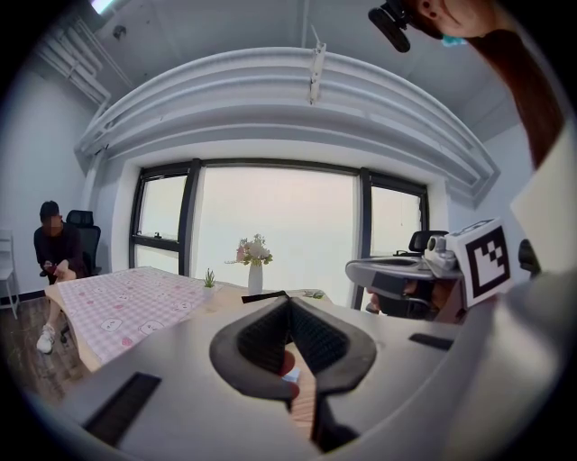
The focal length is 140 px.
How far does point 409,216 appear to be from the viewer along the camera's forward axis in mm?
1223

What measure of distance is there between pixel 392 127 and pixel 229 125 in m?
1.36

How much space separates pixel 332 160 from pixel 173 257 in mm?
1841

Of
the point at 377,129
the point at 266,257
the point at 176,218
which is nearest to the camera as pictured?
the point at 266,257

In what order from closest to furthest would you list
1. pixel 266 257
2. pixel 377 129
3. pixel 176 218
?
pixel 266 257 < pixel 377 129 < pixel 176 218

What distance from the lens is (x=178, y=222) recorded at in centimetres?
110.9

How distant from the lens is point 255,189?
1228mm

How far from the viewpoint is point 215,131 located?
0.90 metres

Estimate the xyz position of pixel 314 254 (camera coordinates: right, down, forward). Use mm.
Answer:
(230, 215, 1210)

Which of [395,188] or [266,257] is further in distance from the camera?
[395,188]

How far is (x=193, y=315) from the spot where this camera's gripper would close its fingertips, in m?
0.56

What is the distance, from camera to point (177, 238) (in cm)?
119.0

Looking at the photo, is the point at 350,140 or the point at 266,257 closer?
the point at 266,257

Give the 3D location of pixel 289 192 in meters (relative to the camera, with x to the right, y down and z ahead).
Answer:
(0.010, -0.357, 1.231)

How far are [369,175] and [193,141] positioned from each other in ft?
5.37

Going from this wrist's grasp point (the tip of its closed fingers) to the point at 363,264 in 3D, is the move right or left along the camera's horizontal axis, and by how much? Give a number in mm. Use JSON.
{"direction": "right", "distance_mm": 87}

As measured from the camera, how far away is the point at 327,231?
4.017 feet

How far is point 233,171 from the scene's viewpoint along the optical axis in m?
1.23

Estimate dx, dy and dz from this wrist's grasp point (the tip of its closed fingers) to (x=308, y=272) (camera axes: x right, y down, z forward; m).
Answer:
(0.174, 0.326, 1.090)

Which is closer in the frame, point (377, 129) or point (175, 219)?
point (377, 129)

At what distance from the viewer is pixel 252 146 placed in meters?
0.98

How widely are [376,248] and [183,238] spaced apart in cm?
186.1

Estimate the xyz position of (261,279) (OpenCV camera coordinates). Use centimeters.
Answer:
(-14.2, 25.1, 66.7)

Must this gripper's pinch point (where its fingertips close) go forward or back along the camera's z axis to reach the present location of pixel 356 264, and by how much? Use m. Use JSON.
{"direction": "forward", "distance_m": 0.050}

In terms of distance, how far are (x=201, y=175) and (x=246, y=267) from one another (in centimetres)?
104.5

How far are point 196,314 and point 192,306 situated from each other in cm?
7.3

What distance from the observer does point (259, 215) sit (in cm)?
121.8
